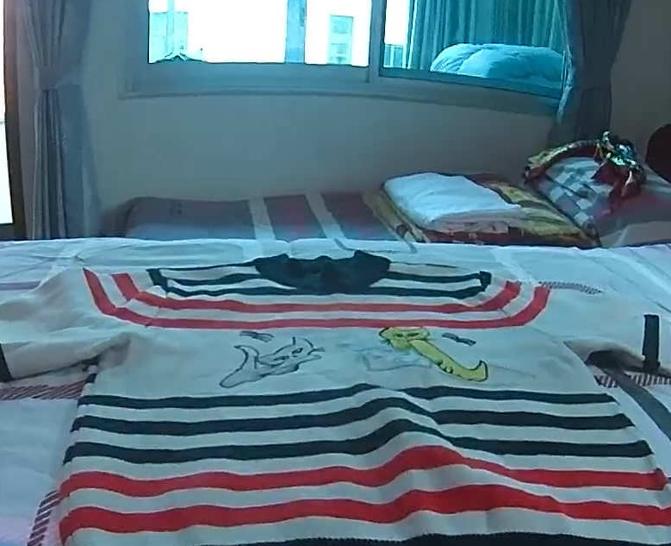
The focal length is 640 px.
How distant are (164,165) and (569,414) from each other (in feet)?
6.220

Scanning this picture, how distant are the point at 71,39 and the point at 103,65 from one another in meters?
0.169

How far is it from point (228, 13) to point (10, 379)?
2072 millimetres

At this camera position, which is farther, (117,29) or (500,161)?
(500,161)

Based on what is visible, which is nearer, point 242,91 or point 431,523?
point 431,523

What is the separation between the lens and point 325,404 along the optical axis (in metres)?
0.470

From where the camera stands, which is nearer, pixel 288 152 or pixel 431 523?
pixel 431 523

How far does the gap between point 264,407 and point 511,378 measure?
0.215 meters

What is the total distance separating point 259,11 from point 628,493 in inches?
88.63

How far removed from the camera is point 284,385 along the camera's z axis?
0.497 metres

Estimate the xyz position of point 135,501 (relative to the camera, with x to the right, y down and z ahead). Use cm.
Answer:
(-11.8, 13.2, 34.9)

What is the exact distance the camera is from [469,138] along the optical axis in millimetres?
2403

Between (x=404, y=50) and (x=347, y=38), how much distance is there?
110.9 centimetres

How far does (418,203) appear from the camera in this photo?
6.014 ft

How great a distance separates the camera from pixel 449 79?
235.2 cm

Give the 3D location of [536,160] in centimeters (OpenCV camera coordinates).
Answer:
(72.1, -42.8, 224.1)

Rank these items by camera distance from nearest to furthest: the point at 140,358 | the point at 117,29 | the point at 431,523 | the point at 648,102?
the point at 431,523 < the point at 140,358 < the point at 117,29 < the point at 648,102

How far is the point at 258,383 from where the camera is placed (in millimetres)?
499

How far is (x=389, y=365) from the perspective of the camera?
53.7 centimetres

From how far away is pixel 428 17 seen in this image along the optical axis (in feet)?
11.125

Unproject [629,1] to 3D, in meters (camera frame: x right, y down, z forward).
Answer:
(1.158, -1.139, 2.223)

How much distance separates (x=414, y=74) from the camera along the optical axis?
231.8cm

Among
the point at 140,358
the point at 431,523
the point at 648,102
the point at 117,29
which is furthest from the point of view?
the point at 648,102
